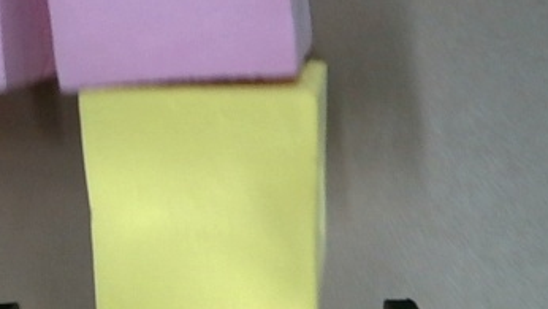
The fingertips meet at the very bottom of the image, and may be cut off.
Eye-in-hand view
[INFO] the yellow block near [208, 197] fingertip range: 4 centimeters
